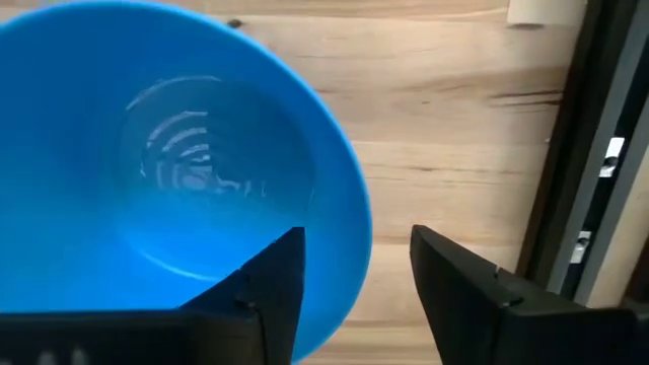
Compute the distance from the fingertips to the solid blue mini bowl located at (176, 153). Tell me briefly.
About 3.1 inches straight-line.
